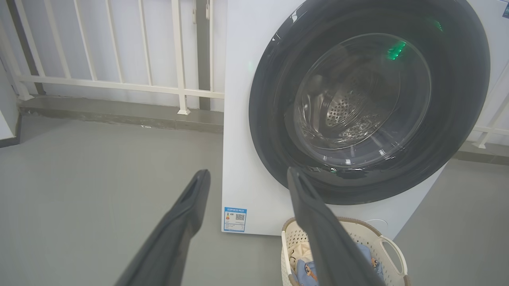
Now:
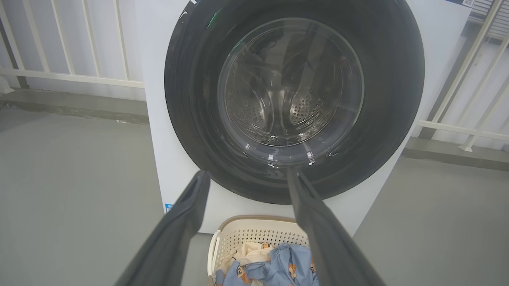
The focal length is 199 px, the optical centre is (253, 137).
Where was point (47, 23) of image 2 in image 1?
[70, 28]
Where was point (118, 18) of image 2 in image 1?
[145, 24]
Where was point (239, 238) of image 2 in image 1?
[294, 238]
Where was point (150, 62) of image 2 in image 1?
[233, 72]
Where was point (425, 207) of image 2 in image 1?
[451, 202]
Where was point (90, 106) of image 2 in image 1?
[112, 112]
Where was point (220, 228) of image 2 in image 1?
[284, 229]
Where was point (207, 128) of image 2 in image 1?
[280, 133]
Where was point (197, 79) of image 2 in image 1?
[280, 87]
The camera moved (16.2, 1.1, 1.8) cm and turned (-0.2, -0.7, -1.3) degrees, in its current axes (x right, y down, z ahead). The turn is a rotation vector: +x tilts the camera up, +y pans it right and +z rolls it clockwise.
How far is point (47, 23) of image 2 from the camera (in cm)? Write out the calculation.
Match in image 1: (70, 28)
Lens distortion: too large to triangulate
Depth by eye ≈ 99.9 cm
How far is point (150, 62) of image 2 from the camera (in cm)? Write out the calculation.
Match in image 1: (233, 72)
Lens distortion: small
Without the rotation = (233, 72) rotated by (0.2, 0.7, 1.3) degrees = (237, 71)
Shift in x = 237 - 150 = 87 px
Pixels from centre = 237 - 253 = -16 px
Depth = (focal length · move right - pixels from centre · move ahead) / shift = (199 · 16.2 - (-16) · 1.8) / 87 = (3223.8 - (-28.8)) / 87 = 3252.6 / 87 = 37.4 cm
